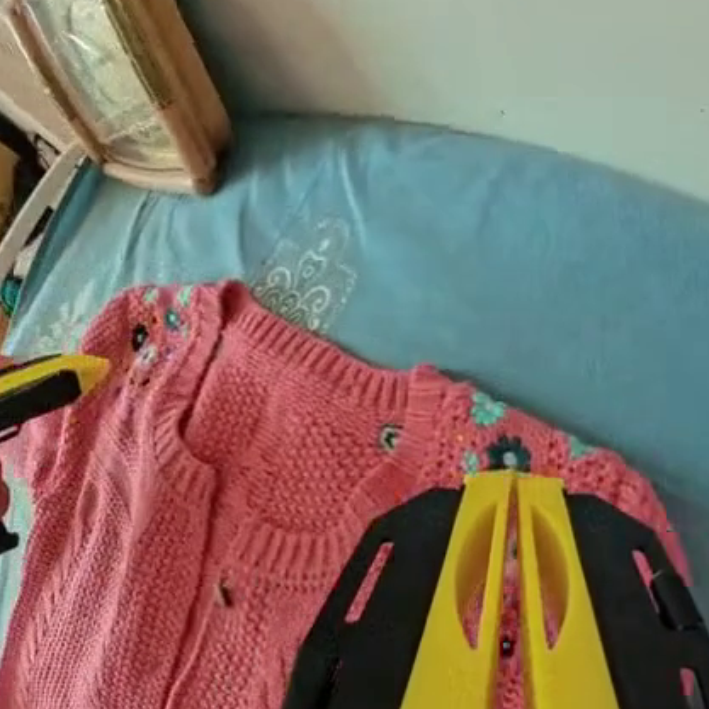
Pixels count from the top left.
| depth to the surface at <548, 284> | 272 mm |
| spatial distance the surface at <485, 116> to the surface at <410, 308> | 166 mm |
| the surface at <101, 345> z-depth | 453 mm |
